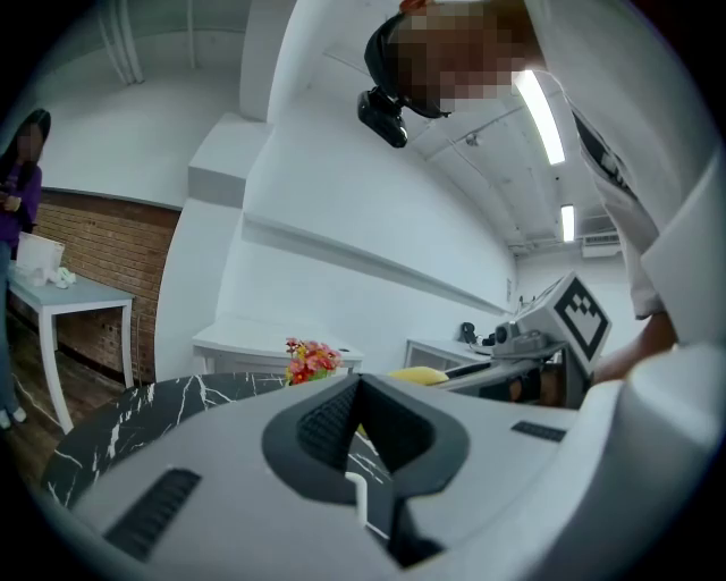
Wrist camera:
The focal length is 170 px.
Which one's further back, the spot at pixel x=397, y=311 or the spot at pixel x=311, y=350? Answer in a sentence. Given the spot at pixel x=397, y=311 and the spot at pixel x=311, y=350, the farther one from the lens is the spot at pixel x=397, y=311.
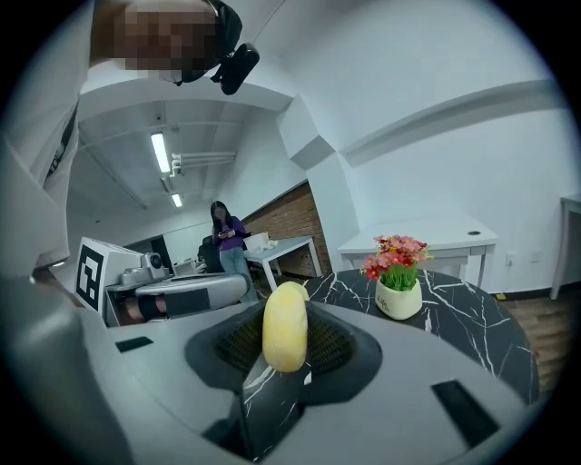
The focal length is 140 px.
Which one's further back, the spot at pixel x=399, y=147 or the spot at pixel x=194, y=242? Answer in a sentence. Given the spot at pixel x=399, y=147 and the spot at pixel x=194, y=242, the farther one from the lens is the spot at pixel x=194, y=242.
